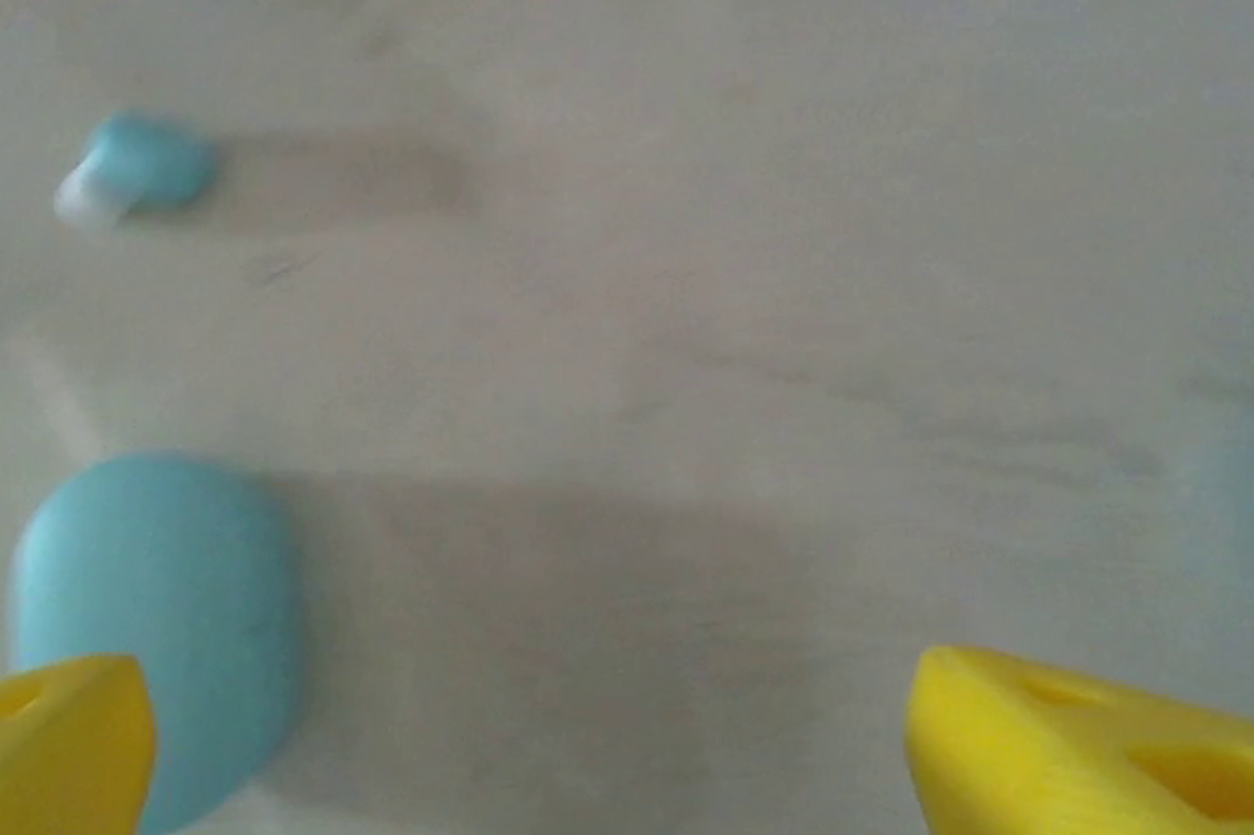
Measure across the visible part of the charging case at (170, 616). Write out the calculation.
Actual size ~ 5.8 cm
Edges: (69, 481), (273, 754)
Size in pixels = sqrt((273 - 69)**2 + (754 - 481)**2) = 341 px
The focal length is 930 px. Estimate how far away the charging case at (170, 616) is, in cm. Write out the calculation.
Depth = focal length * actual size / size in pixels = 930 * 5.8 / 341 = 15.8 cm
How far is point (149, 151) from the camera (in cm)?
17.0
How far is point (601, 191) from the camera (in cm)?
17.5
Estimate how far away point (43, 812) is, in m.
0.074
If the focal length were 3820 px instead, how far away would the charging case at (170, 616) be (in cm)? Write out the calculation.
Depth = focal length * actual size / size in pixels = 3820 * 5.8 / 341 = 65.0 cm
